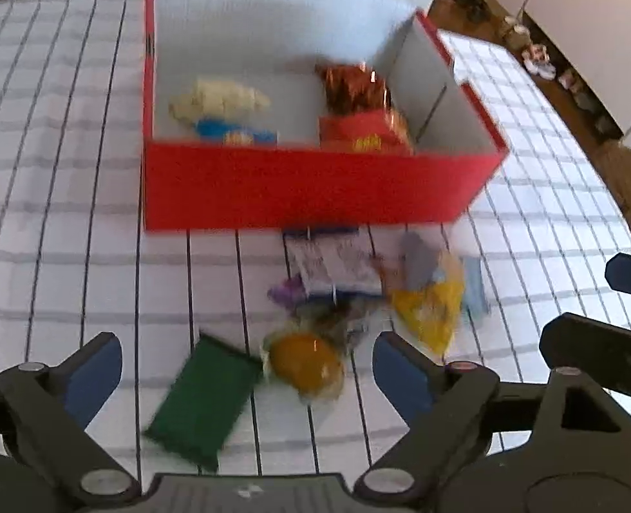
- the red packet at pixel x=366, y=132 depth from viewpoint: 0.395 metres
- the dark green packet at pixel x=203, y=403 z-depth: 0.294 metres
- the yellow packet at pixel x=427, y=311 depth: 0.361 metres
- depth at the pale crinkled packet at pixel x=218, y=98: 0.391 metres
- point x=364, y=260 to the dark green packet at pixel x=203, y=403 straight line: 0.163 metres
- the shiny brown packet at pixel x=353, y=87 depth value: 0.446 metres
